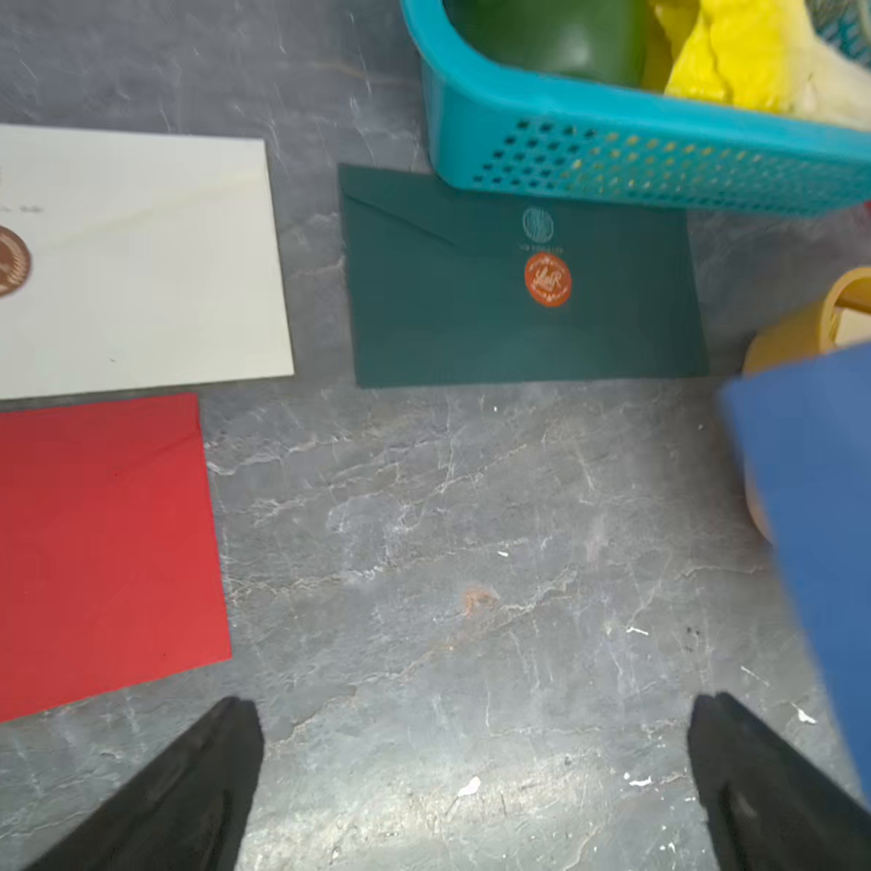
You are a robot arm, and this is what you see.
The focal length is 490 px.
**False or true: from the camera, it is false that the red envelope at pixel column 1, row 575 is right of the dark green paper envelope at pixel column 451, row 321?**
true

**If something struck the white envelope at pixel column 131, row 249 on its left as seen in the photo, would the white envelope at pixel column 131, row 249 move toward the middle or the edge of the frame?**
the middle

**If y grows downward from the top of the photo, does the white envelope at pixel column 131, row 249 have a bigger y than the red envelope at pixel column 1, row 575?**
no

**Which direction, right or left, in the image should the white envelope at pixel column 131, row 249 be carried to place it onto the dark green paper envelope at pixel column 451, row 321?**
right

